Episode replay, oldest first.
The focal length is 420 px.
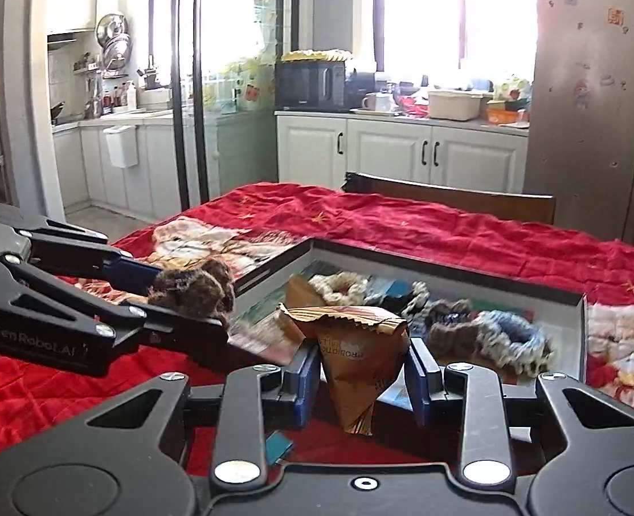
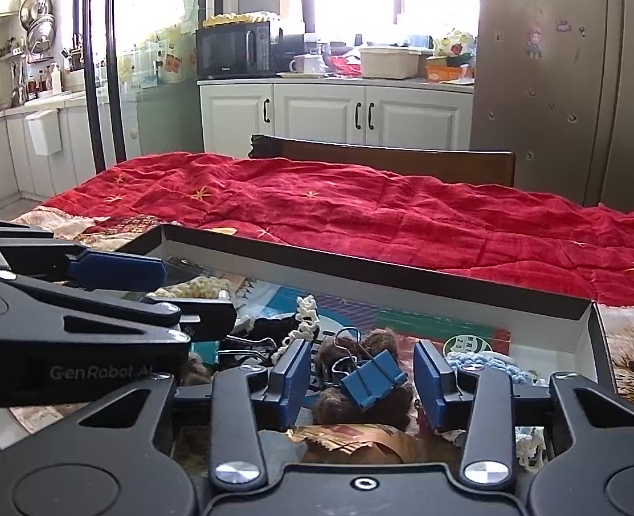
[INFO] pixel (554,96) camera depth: 105 centimeters.
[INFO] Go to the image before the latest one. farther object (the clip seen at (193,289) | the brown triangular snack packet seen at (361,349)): The clip.
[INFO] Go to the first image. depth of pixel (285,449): 27 centimeters.
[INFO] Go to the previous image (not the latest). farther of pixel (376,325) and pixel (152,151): Pixel (152,151).
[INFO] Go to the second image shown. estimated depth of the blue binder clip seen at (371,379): 17 centimeters.
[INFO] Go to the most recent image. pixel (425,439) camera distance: 17 centimeters.
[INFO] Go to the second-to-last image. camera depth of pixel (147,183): 288 centimeters.
